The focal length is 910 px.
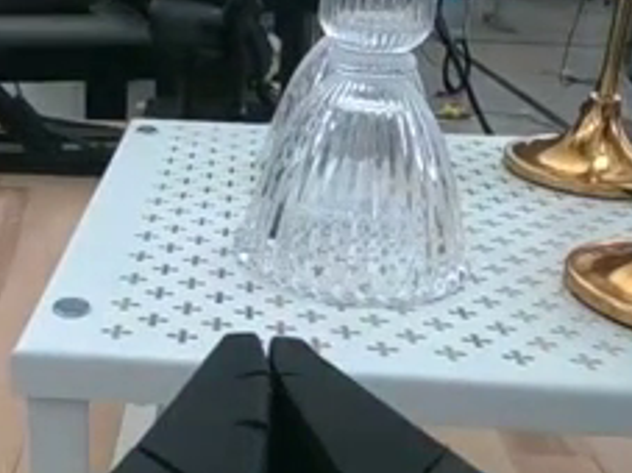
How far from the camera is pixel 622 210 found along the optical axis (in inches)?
13.22

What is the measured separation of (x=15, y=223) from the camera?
626 mm

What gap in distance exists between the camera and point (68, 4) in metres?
1.078

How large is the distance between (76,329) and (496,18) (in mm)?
5138

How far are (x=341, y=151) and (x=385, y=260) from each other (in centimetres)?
3.1

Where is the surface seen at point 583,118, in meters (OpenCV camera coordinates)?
(0.100, -0.046, 0.367)

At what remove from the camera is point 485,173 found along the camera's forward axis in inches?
14.44

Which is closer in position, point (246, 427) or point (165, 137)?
point (246, 427)

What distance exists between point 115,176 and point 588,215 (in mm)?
166

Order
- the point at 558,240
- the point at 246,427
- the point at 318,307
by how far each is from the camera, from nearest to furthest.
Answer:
the point at 246,427 → the point at 318,307 → the point at 558,240

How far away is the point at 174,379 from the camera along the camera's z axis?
208mm

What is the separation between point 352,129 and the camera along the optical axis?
0.248m

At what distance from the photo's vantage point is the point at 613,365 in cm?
22.6

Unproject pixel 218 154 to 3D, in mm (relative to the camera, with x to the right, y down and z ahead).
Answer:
(-40, -33, 362)

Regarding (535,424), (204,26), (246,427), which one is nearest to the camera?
(246,427)

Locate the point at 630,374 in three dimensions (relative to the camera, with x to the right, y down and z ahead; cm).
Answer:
(7.1, 3.2, 22.4)

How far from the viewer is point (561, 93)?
14.150 feet

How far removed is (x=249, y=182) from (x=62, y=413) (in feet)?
0.466

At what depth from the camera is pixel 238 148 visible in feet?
1.209

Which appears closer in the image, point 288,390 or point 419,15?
point 288,390

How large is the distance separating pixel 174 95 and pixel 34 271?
0.255 meters

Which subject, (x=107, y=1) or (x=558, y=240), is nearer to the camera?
(x=558, y=240)

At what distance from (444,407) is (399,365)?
1.3cm
